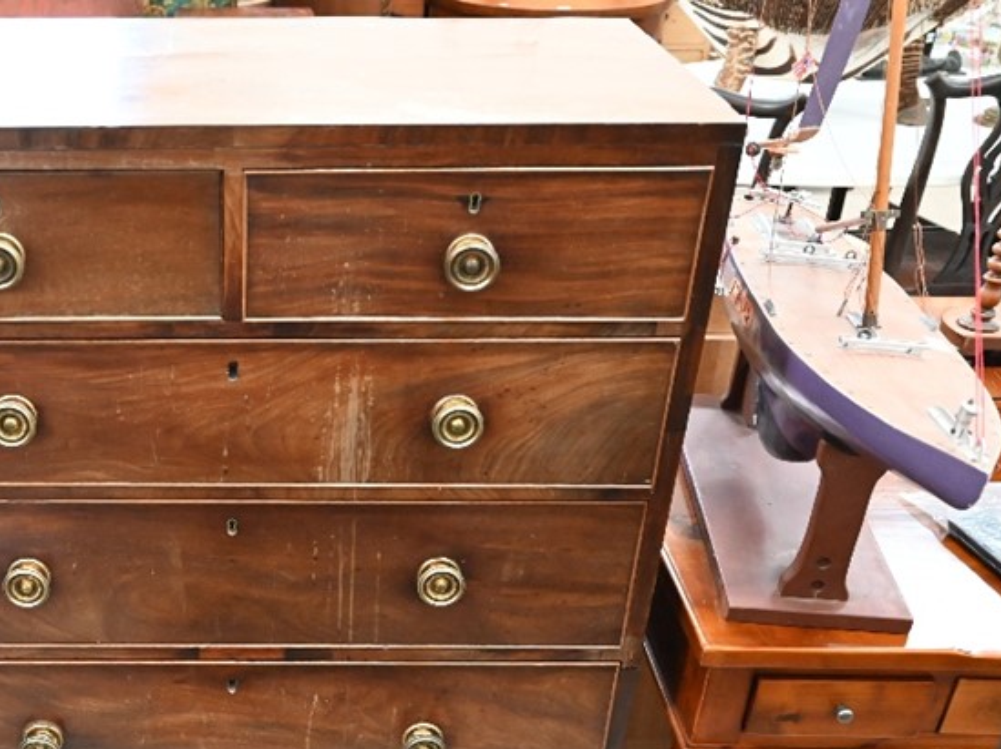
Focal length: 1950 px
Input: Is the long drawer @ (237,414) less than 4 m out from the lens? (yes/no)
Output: yes
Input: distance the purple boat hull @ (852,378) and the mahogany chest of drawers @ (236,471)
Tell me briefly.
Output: Best guess: 0.70 m.
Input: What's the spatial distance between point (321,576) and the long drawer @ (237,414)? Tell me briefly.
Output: About 0.25 m, straight-line.
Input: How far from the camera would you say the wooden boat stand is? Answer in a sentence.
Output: I'd estimate 2.45 m.
